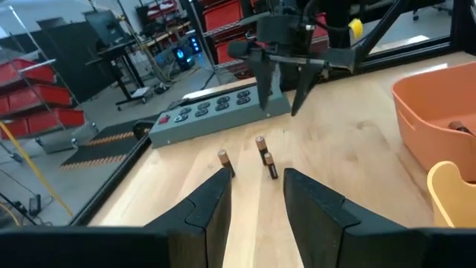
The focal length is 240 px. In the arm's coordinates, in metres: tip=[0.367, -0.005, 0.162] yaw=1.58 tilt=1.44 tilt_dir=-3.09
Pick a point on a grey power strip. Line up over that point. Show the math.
Grey power strip: pixel (230, 110)
Going straight down, the gripper lands: below the image
Error right in the image ≈ -0.071 m
Error up in the image ≈ 0.417 m
Image right, in the arm's axes = (cos(yaw), sin(yaw)) = (cos(1.58), sin(1.58)) = (-0.009, 1.000)
Image up, in the arm's axes = (-sin(yaw), cos(yaw)) = (-1.000, -0.009)
Move = error right × image right + error up × image up = -0.071 × (-0.009, 1.000) + 0.417 × (-1.000, -0.009) = (-0.416, -0.075) m
New position = tip + move = (0.367, -0.005) + (-0.416, -0.075) = (-0.049, -0.080) m
Distance to move = √((-0.416)² + (-0.075)²) = 0.423 m
Already lined up (within 0.02 m)? 0.423 ≥ 0.02, so no
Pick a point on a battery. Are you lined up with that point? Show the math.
Battery: pixel (224, 157)
Going straight down, the gripper lands: below the image
Error right in the image ≈ -0.077 m
Error up in the image ≈ 0.235 m
Image right, in the arm's axes = (cos(yaw), sin(yaw)) = (cos(1.58), sin(1.58)) = (-0.009, 1.000)
Image up, in the arm's axes = (-sin(yaw), cos(yaw)) = (-1.000, -0.009)
Move = error right × image right + error up × image up = -0.077 × (-0.009, 1.000) + 0.235 × (-1.000, -0.009) = (-0.234, -0.079) m
New position = tip + move = (0.367, -0.005) + (-0.234, -0.079) = (0.133, -0.084) m
Distance to move = √((-0.234)² + (-0.079)²) = 0.247 m
Lined up (within 0.02 m)? 0.247 ≥ 0.02, so no
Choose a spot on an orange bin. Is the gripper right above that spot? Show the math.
Orange bin: pixel (433, 94)
Going straight down, the gripper lands: below the image
Error right in the image ≈ 0.241 m
Error up in the image ≈ 0.242 m
Image right, in the arm's axes = (cos(yaw), sin(yaw)) = (cos(1.58), sin(1.58)) = (-0.009, 1.000)
Image up, in the arm's axes = (-sin(yaw), cos(yaw)) = (-1.000, -0.009)
Move = error right × image right + error up × image up = 0.241 × (-0.009, 1.000) + 0.242 × (-1.000, -0.009) = (-0.244, 0.239) m
New position = tip + move = (0.367, -0.005) + (-0.244, 0.239) = (0.123, 0.234) m
Distance to move = √((-0.244)² + 0.239²) = 0.342 m
Lined up (within 0.02 m)? 0.342 ≥ 0.02, so no
